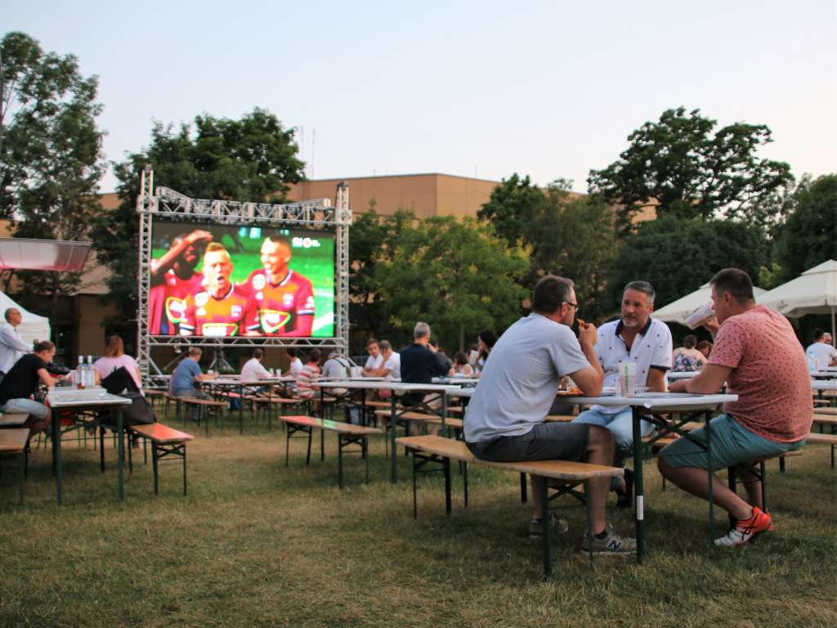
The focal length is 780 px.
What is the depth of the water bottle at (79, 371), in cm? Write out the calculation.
Opposite edges: (80, 355), (80, 388)
True span ≈ 30.1 cm
Span in pixels = 388 − 355 = 33 px
Distance = focal length × true span / span in pixels = 780 × 30.1 / 33 = 711.5 cm
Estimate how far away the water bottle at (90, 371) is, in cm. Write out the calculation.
Opposite edges: (90, 355), (90, 386)
True span ≈ 28.4 cm
Span in pixels = 386 − 355 = 31 px
Distance = focal length × true span / span in pixels = 780 × 28.4 / 31 = 714.6 cm
